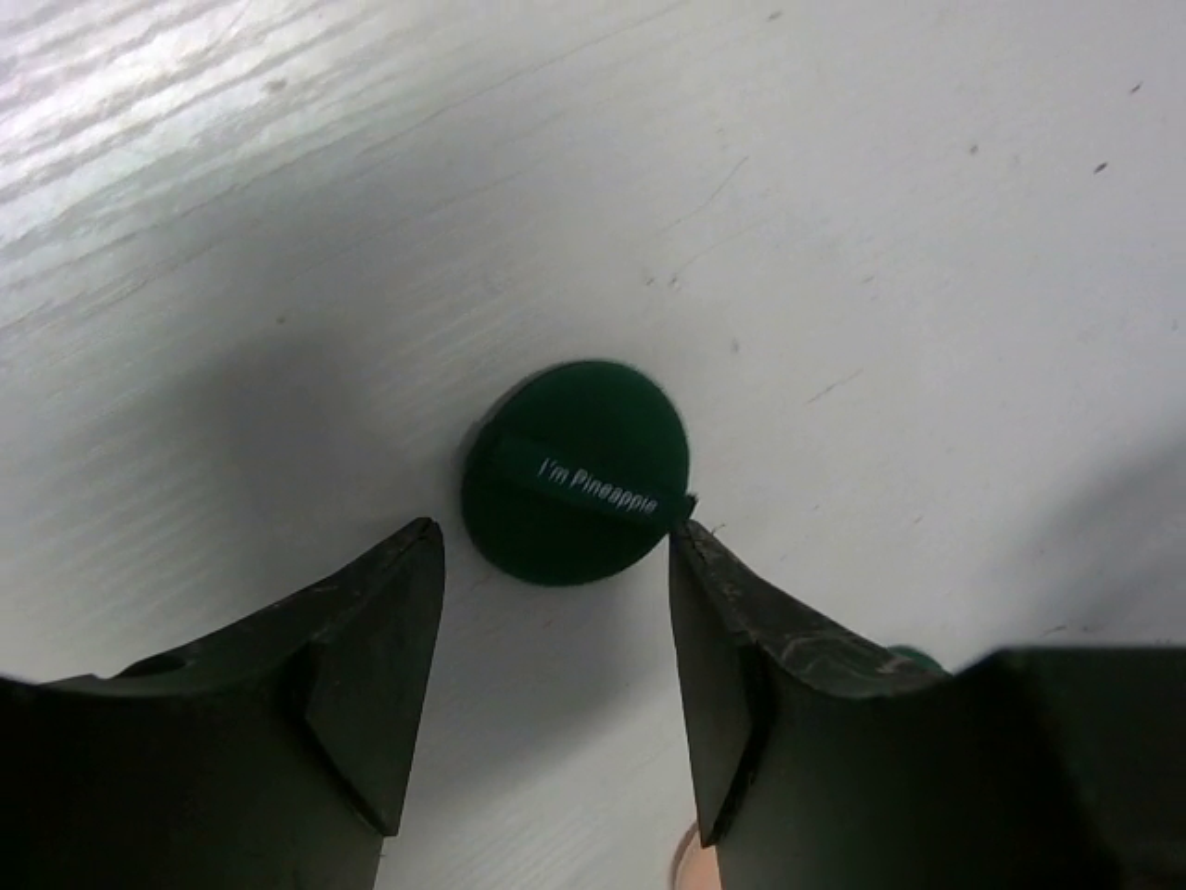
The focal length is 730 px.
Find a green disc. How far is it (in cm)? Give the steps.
Location: (575, 486)
Edges: (467, 528), (681, 422)
Span in pixels = √((681 - 467)² + (528 - 422)²) = 239 px
Actual span ≈ 5.4 cm
Depth = focal length × actual span / span in pixels = 730 × 5.4 / 239 = 16.5 cm
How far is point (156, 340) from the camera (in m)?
0.12
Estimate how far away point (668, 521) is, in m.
0.17
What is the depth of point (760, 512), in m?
0.19
